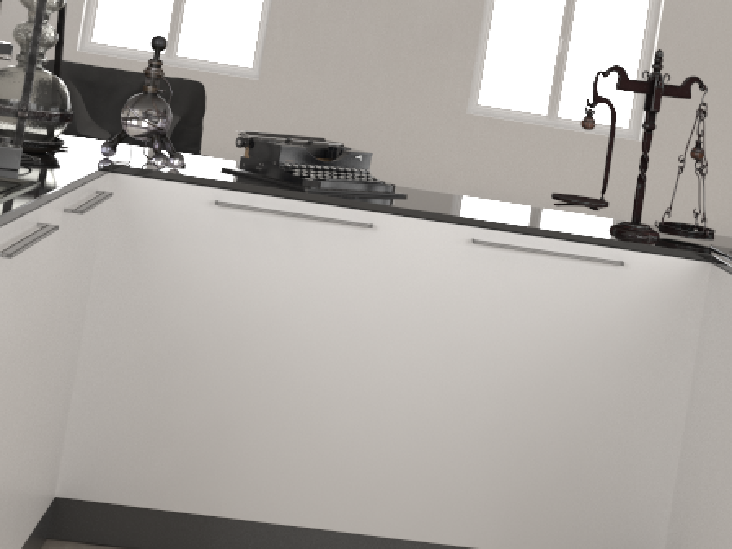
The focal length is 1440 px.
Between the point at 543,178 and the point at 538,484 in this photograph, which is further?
the point at 543,178

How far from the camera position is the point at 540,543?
3594mm

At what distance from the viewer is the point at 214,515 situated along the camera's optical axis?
357 cm

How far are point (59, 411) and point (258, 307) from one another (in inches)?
19.4

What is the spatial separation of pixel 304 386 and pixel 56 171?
2.67ft

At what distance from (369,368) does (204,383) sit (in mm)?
385

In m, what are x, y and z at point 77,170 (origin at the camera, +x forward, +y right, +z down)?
(3.19, -0.62, -0.23)

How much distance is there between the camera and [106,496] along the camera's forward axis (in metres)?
3.56

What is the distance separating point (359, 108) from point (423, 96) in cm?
63

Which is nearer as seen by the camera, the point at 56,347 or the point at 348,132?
the point at 56,347

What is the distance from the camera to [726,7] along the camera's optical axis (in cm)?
1404

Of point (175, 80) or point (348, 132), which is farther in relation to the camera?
point (348, 132)

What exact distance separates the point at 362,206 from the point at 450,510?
764 mm

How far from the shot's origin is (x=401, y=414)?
3541 mm

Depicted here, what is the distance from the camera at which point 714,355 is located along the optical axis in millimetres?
3365

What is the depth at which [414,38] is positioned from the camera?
553 inches

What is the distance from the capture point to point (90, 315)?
349 cm

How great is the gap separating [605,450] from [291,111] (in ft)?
35.6

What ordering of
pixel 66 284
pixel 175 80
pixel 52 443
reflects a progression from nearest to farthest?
pixel 66 284, pixel 52 443, pixel 175 80

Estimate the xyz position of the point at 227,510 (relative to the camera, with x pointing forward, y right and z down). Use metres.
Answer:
(3.57, -0.32, 0.55)

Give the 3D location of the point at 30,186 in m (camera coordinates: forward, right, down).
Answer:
(2.76, -0.62, -0.17)

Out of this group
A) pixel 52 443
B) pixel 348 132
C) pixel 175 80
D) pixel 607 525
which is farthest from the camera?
pixel 348 132

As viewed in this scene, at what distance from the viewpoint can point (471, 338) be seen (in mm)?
3514
